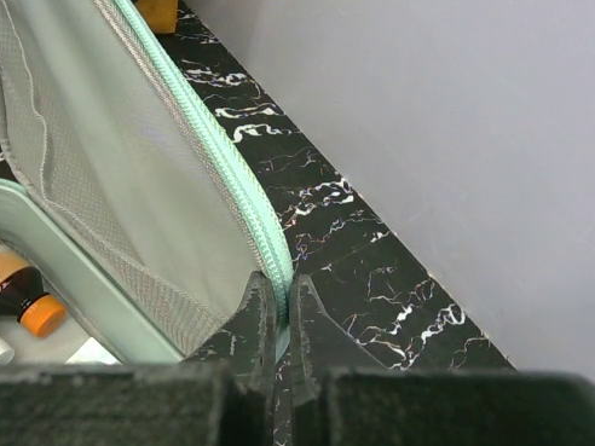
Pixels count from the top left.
Question: Compute the depth of the spot at (149, 342) in camera coordinates. Answer in centimeters.
Answer: roughly 33.7 centimetres

Question: What's the camera depth reading for the spot at (502, 106) (centimeters)?
Answer: roughly 48.3 centimetres

Question: Which sits closer to the camera, the spot at (34, 339) or the spot at (240, 6), in this frame?
Answer: the spot at (34, 339)

Question: what is distance of the spot at (62, 291) to the camera
Answer in centimeters.
Answer: roughly 37.8 centimetres

Question: Camera distance of the spot at (412, 289) (centimeters)?
Answer: roughly 57.4 centimetres

Question: Estimate the distance between the camera and the spot at (561, 364). Answer in centimeters.
Answer: roughly 52.0 centimetres

Question: In three-dimensional space, how far apart are the spot at (412, 289) and the spot at (149, 342) (centimeters)?
Answer: roughly 34.2 centimetres

